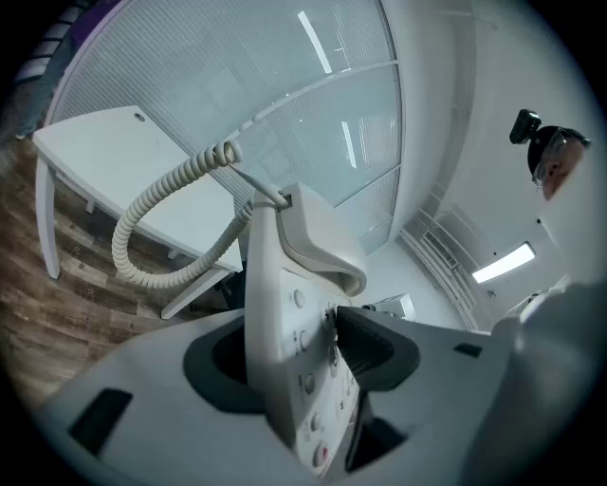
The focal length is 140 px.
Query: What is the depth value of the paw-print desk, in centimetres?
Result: No paw-print desk in view, so I can't say.
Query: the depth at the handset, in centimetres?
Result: 7.9 cm.
